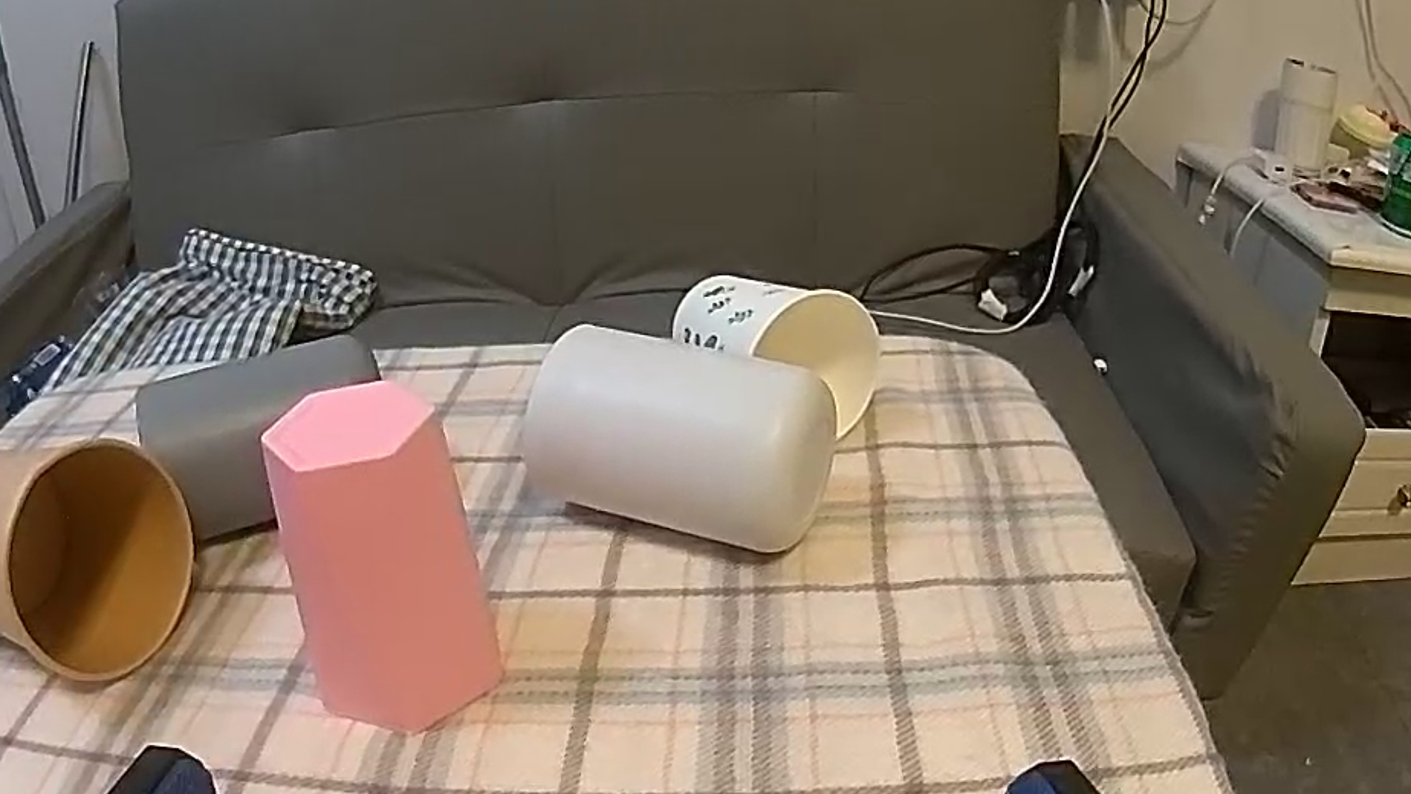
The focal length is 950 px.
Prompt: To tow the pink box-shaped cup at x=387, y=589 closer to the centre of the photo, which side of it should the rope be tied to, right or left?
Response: Right

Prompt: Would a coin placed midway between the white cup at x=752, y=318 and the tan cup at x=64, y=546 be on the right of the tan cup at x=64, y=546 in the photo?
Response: Yes

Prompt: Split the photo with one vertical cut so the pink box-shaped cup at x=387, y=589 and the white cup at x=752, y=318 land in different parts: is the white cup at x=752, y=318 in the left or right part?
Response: Right

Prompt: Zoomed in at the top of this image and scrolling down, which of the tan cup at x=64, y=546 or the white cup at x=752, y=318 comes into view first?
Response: The white cup

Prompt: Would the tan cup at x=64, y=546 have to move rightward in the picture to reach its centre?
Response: Yes

